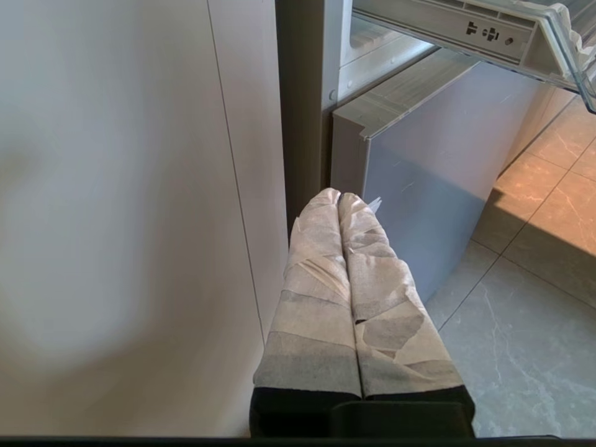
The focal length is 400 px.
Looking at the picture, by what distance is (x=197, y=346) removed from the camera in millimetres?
517

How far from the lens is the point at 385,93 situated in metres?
0.452

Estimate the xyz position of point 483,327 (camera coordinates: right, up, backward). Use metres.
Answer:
(0.518, -0.292, -1.134)

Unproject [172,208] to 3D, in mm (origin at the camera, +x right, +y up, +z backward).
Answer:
(-114, 14, -363)

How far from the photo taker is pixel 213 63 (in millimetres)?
314

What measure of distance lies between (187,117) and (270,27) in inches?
4.04

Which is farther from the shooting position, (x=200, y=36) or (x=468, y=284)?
(x=468, y=284)

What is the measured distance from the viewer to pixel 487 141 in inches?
28.83

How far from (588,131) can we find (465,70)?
1631mm

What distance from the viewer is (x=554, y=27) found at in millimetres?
313

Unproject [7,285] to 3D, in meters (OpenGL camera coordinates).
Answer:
(-0.205, -0.043, -0.284)

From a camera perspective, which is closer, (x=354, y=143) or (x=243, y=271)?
(x=354, y=143)

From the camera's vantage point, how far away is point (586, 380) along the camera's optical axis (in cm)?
103.6

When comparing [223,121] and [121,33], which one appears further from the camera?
[223,121]

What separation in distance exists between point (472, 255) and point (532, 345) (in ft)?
1.036

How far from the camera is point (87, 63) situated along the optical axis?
248 millimetres

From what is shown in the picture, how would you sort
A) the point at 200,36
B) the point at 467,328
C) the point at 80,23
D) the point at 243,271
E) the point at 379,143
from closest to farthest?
the point at 80,23
the point at 200,36
the point at 379,143
the point at 243,271
the point at 467,328

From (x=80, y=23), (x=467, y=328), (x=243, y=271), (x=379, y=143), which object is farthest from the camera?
(x=467, y=328)

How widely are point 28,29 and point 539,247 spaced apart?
145.4 cm

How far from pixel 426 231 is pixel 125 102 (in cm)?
57.1

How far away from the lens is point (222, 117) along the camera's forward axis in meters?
0.350

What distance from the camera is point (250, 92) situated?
0.361 m

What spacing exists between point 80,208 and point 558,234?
148.0cm
